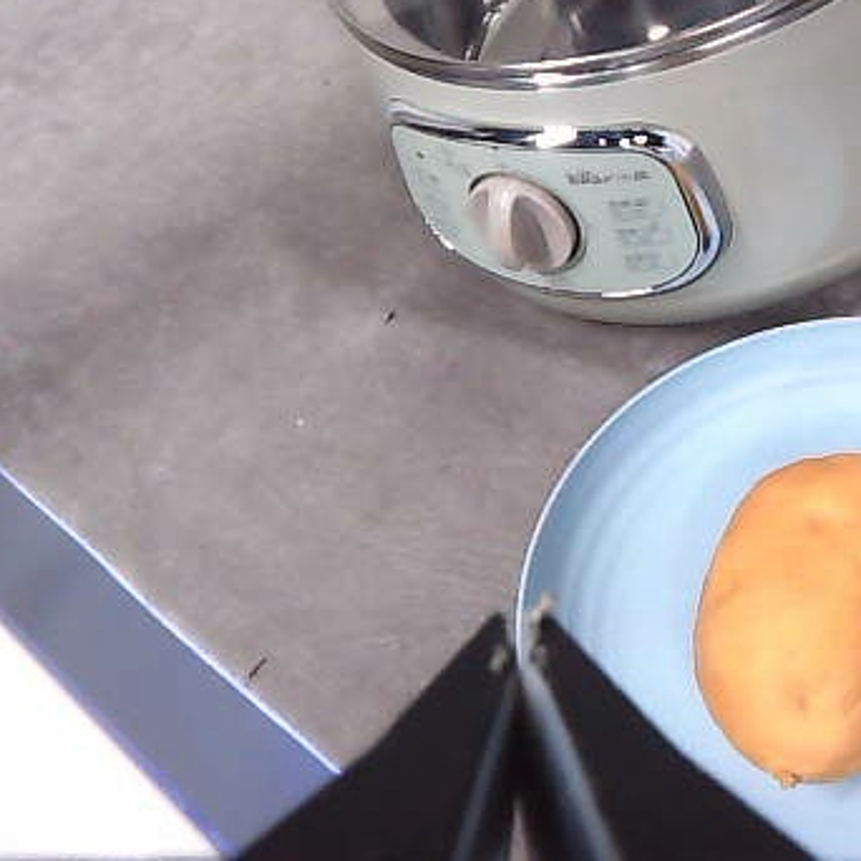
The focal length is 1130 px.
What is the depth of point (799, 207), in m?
0.364
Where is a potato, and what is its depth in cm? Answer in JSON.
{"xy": [811, 615], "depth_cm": 29.7}
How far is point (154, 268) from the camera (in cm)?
56.2
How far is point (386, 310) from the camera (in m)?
0.494
